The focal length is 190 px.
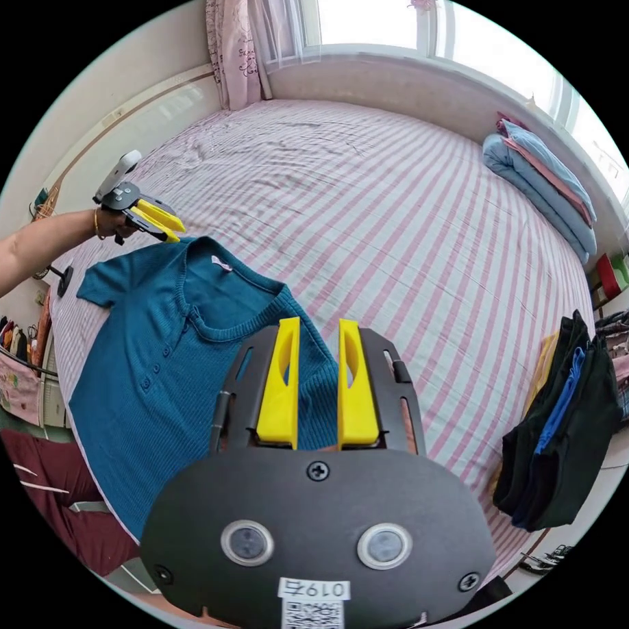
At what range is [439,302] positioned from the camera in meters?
0.256

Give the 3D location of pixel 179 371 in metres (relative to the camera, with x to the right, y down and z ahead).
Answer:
(-0.209, 0.086, 0.247)

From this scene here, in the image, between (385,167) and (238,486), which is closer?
(238,486)

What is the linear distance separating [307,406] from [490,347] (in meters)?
0.291

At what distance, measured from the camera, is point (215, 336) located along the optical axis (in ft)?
0.857

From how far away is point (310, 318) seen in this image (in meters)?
0.256

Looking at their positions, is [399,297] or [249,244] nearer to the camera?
[399,297]

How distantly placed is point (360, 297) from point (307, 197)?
25.5 cm

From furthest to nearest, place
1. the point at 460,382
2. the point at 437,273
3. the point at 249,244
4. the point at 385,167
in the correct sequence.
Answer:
1. the point at 385,167
2. the point at 249,244
3. the point at 437,273
4. the point at 460,382

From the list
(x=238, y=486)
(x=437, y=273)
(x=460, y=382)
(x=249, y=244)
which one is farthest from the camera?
(x=249, y=244)

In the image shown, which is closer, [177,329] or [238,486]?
[238,486]

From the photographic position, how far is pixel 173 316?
0.285 m

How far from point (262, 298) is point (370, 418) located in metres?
0.248

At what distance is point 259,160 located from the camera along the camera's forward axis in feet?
1.516

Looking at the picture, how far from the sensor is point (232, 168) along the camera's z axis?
1.538ft

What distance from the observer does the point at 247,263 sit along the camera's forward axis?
0.311 m

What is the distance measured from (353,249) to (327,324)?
136 mm

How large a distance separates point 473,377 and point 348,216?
1.117 ft

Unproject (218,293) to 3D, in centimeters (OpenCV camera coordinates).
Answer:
(-15.7, -3.5, 29.3)

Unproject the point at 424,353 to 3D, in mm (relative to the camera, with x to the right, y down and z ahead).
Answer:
(149, 52, 230)

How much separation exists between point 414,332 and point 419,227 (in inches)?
8.24

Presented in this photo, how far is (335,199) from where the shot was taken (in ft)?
1.157

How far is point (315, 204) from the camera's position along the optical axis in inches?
13.89
